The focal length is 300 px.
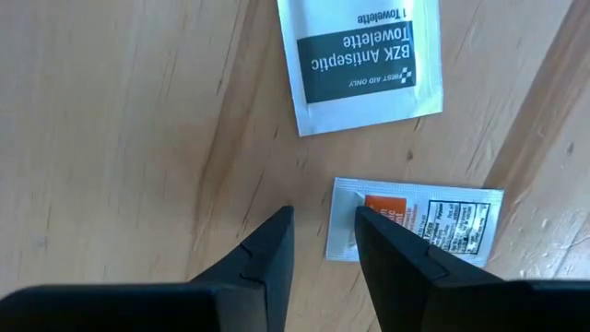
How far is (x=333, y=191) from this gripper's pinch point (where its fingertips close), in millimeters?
18

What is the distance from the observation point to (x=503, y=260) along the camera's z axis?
0.342 ft

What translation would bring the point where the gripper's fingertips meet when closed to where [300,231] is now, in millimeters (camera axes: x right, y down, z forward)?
(-9, 3, -11)

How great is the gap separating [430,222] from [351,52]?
60 mm

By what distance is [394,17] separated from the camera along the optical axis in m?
0.08

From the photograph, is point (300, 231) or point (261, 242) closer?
point (261, 242)

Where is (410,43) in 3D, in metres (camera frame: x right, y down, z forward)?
(0.032, -0.034, 0.083)

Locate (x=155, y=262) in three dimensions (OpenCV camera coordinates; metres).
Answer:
(-0.047, 0.032, 0.099)

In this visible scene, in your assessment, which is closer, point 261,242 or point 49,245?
point 261,242

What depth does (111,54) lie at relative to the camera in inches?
3.19

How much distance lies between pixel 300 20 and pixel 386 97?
0.03m

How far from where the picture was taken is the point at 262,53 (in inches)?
3.24

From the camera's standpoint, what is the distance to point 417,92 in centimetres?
8.7

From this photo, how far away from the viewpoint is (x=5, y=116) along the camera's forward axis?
85mm

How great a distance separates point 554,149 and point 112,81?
0.441 ft

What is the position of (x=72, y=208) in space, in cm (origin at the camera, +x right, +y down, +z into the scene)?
(-7.0, 1.3, 9.3)

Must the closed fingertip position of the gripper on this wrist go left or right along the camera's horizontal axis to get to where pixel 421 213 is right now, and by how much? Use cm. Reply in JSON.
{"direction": "right", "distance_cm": 3.0}

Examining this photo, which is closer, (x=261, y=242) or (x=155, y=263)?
(x=261, y=242)

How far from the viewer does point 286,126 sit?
8.8cm

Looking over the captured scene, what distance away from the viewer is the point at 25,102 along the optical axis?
0.08 m

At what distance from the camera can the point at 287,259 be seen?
8.4 centimetres

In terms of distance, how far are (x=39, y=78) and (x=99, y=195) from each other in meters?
0.04

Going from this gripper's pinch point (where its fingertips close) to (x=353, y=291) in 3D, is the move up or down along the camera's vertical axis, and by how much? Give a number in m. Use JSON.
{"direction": "down", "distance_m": 0.026}

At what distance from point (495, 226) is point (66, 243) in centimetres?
14.2

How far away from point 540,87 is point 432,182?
0.04m
